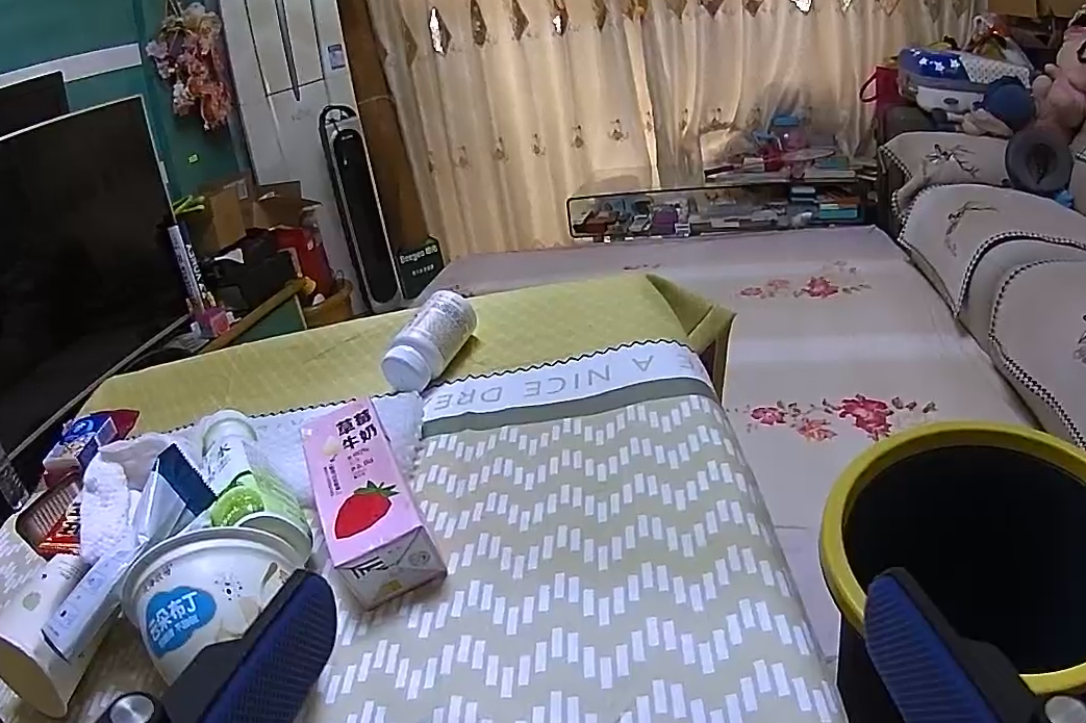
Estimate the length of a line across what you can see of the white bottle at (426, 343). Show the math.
Actual size ~ 9.5 cm
Edges: (390, 389), (464, 297)
Apparent size = sqrt((464 - 390)**2 + (389 - 297)**2) = 118 px
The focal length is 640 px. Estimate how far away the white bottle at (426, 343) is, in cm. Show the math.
Depth = focal length * actual size / apparent size = 640 * 9.5 / 118 = 51.5 cm
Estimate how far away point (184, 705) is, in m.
0.066
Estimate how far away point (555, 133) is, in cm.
276.8
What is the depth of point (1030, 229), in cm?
132.1
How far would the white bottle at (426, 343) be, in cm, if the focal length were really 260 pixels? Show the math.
Depth = focal length * actual size / apparent size = 260 * 9.5 / 118 = 20.9 cm
